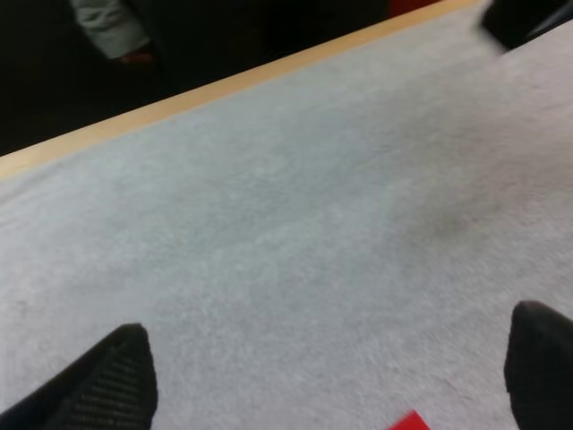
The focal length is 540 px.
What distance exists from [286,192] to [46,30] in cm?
48.5

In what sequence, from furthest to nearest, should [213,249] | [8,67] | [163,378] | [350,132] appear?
1. [8,67]
2. [350,132]
3. [213,249]
4. [163,378]

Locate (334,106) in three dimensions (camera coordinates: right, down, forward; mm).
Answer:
(42, -136, 627)

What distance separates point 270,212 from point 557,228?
0.832 feet

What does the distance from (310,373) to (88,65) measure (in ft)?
2.038

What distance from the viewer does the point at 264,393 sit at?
1.332 feet

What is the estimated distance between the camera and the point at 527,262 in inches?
17.52

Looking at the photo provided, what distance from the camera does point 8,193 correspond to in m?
0.616

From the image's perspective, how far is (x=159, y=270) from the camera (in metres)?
0.503

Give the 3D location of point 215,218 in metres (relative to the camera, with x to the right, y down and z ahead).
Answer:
(-0.081, -0.006, 0.536)

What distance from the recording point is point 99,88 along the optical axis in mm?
789

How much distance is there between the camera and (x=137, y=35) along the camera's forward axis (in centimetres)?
81.7

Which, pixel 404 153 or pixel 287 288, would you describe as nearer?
pixel 287 288

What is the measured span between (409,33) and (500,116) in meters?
0.200

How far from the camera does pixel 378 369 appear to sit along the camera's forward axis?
40.3 centimetres

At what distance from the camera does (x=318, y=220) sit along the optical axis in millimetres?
511

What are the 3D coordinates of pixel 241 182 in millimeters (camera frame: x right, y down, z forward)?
(-59, -44, 565)

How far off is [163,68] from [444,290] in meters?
0.557

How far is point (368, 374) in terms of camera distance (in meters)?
0.402

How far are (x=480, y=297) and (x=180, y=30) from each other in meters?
0.596

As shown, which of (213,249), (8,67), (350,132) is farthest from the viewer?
(8,67)

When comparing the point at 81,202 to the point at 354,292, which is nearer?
the point at 354,292
